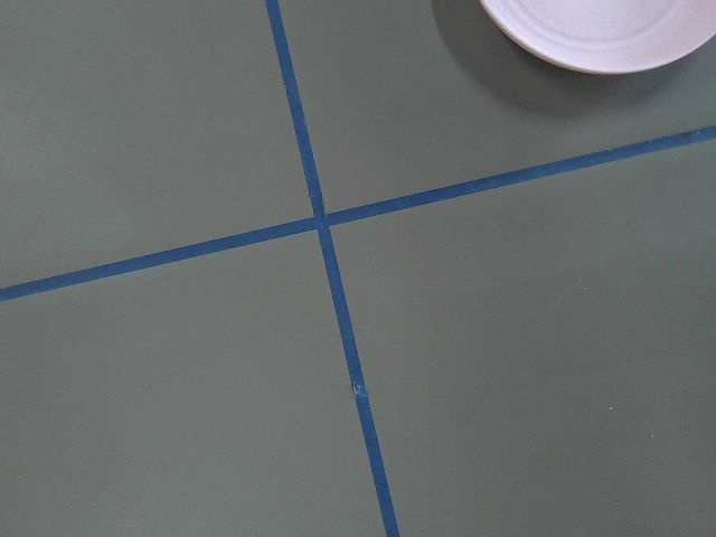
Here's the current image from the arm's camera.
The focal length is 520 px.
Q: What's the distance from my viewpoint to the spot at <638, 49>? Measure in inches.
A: 15.6 inches.
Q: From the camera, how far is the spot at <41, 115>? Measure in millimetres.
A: 418 millimetres.
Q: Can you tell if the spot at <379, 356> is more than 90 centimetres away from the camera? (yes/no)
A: No.
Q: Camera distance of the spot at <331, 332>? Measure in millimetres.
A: 408 millimetres.
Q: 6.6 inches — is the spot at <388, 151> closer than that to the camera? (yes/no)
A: No.
